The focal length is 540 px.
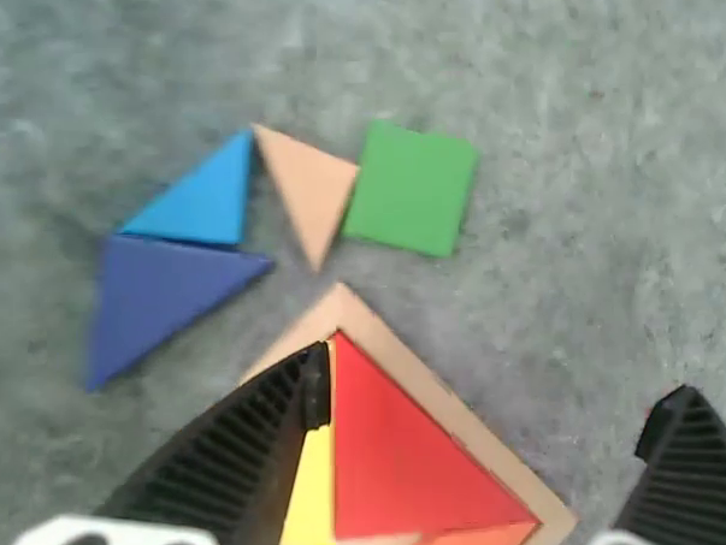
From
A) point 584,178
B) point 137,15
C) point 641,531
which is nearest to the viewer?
point 641,531

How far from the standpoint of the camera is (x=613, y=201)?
7.53 inches

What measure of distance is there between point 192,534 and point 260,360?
0.103 metres

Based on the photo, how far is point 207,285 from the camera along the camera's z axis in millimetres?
162

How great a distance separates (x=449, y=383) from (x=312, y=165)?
0.285 feet

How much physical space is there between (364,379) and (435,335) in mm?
30

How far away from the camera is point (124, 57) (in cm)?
16.3

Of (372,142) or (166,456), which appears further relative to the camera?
(372,142)

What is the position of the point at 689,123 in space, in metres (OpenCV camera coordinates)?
(0.117, -0.053, 0.194)

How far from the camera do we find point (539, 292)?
18.9 centimetres

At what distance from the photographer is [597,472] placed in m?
0.199

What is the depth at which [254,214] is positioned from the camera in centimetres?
17.2

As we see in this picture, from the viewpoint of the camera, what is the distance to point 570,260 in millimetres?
190

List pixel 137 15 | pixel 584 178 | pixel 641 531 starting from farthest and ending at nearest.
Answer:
pixel 584 178
pixel 137 15
pixel 641 531

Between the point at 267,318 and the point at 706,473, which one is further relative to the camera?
the point at 267,318

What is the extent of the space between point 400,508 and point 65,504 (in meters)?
0.105

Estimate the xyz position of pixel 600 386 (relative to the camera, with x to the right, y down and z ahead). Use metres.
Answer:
(0.086, 0.041, 0.196)

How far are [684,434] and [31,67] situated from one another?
0.618 ft

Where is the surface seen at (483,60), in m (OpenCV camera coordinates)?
(0.040, -0.071, 0.181)

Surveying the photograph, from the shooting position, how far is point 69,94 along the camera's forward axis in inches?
6.36

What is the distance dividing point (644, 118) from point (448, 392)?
0.119m

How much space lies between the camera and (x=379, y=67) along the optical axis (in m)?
0.175

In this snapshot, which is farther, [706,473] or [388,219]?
[388,219]
